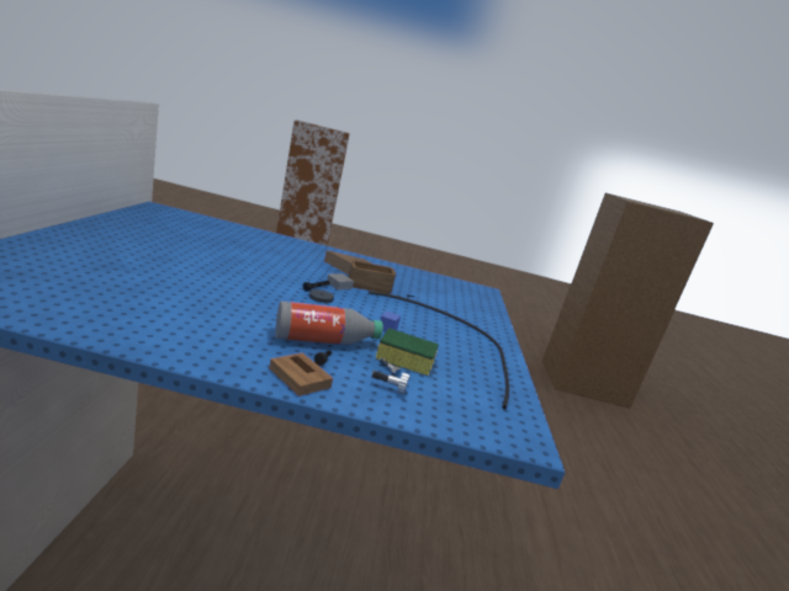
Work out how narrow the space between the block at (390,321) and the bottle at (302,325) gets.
Roughly 5.1 cm
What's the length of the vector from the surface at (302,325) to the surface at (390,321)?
Roughly 18.4 cm
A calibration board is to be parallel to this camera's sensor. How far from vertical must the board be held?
Roughly 19 degrees
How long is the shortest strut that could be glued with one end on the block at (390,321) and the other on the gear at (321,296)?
Roughly 11.5 cm
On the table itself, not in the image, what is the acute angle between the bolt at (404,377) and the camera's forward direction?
Roughly 83 degrees
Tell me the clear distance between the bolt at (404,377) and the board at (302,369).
Roughly 5.9 cm
